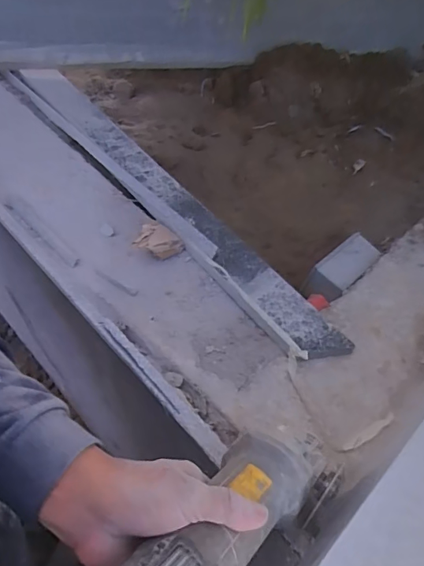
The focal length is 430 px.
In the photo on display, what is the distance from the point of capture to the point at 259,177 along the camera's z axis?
83.3 centimetres

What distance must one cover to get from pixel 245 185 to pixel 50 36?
47.4cm

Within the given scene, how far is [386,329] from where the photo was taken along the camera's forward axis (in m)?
0.57

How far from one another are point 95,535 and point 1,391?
11.8 cm

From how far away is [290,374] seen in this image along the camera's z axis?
516mm

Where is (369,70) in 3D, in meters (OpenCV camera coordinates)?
(0.354, -0.476, 0.951)

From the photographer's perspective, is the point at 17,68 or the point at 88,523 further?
the point at 17,68

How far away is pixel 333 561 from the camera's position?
326 millimetres

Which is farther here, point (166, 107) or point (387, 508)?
point (166, 107)

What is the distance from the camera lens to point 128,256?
23.62 inches

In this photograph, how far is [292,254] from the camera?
29.85 inches

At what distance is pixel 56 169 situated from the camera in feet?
2.26

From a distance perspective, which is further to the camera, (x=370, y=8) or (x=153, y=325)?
(x=370, y=8)

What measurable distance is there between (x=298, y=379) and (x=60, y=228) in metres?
0.38

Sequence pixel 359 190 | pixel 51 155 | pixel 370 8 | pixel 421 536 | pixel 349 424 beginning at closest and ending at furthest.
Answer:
1. pixel 421 536
2. pixel 349 424
3. pixel 51 155
4. pixel 359 190
5. pixel 370 8

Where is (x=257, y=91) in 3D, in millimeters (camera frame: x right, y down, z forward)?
(96, -400, 885)

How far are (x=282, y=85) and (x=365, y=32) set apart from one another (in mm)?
280

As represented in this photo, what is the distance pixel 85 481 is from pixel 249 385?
0.26m

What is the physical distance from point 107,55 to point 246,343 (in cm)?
67.2

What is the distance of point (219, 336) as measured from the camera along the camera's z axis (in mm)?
538

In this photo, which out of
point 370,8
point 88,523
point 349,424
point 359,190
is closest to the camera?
point 88,523

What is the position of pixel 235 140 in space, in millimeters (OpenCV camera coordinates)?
(50, -301, 897)

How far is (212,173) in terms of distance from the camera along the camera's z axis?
2.689ft
